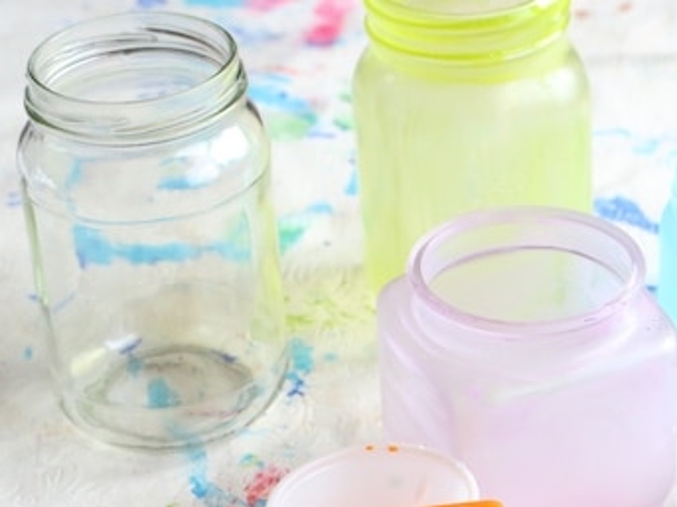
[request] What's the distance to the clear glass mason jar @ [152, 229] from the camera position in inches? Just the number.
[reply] 36.5
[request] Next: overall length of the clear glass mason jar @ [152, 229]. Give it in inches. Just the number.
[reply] 5.6
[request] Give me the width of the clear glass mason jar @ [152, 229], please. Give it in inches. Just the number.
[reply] 3.2
